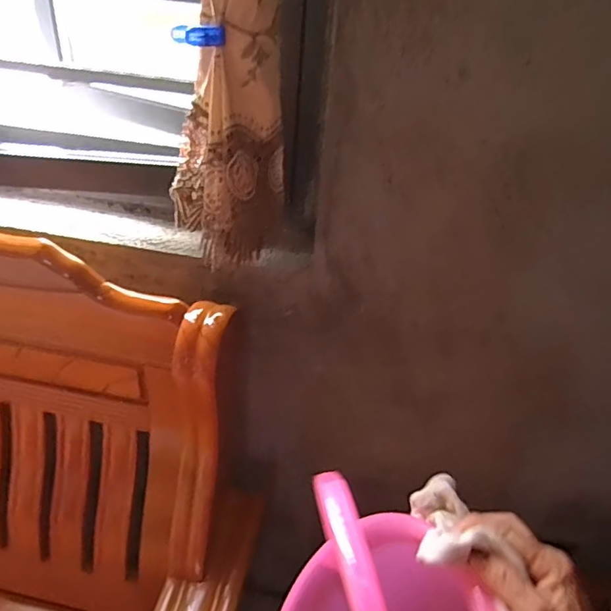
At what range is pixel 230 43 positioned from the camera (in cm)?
55.0

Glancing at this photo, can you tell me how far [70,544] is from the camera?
0.920 metres

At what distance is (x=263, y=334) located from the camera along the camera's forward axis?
2.792 ft

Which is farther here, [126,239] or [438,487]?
[126,239]

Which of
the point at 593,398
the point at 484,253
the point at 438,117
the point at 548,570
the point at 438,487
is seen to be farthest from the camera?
the point at 593,398

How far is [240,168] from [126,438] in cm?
50.4

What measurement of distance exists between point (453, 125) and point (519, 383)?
484mm

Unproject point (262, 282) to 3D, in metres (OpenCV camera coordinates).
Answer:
(-0.065, -0.035, 0.788)

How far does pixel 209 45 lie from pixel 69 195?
1.502ft

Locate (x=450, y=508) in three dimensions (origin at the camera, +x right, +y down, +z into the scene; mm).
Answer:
(120, 169, 438)

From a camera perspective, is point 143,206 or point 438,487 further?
point 143,206

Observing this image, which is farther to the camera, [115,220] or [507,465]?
[507,465]

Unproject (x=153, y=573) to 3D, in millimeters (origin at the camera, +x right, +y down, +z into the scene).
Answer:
(-258, 454, 891)

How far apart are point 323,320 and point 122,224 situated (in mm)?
355

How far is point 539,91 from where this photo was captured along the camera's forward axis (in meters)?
0.647

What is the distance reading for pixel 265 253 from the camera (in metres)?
0.789

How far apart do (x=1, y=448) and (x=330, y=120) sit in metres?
0.767

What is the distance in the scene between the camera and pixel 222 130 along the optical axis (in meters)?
0.578

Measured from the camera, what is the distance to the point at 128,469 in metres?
0.865

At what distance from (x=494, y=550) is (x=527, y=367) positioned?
55.3cm

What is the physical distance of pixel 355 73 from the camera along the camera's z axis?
60.9 centimetres

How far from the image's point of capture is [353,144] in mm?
656

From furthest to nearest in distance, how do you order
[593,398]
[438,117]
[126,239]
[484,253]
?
[593,398], [126,239], [484,253], [438,117]
